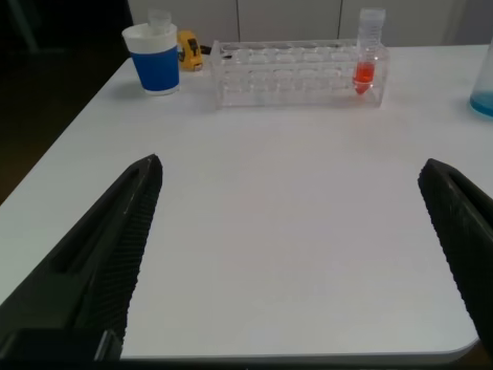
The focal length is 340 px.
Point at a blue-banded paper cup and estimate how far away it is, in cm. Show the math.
Position in the image: (152, 48)
Edge pixels: (149, 28), (153, 94)
Size in pixels = √((153 − 149)² + (94 − 28)²) = 66 px
Real size ≈ 9.8 cm
Distance = focal length × real size / size in pixels = 340 × 9.8 / 66 = 50.5 cm
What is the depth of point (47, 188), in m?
0.358
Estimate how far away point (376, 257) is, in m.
0.274
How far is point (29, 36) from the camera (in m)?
3.018
